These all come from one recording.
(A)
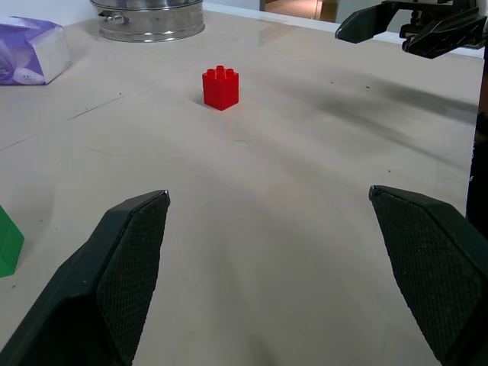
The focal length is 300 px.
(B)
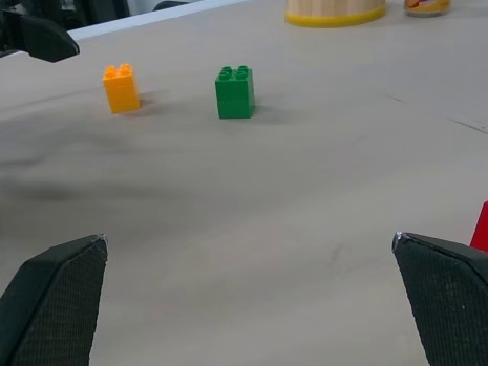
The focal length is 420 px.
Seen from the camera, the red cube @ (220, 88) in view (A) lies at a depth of 33 cm.
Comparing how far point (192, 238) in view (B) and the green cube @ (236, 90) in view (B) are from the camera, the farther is the green cube @ (236, 90) in view (B).
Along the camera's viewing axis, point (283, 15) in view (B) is 73 cm out.
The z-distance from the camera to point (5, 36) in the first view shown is 35 cm.
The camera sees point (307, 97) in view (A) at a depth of 38 cm.
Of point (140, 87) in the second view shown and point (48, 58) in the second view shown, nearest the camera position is point (48, 58) in the second view shown.
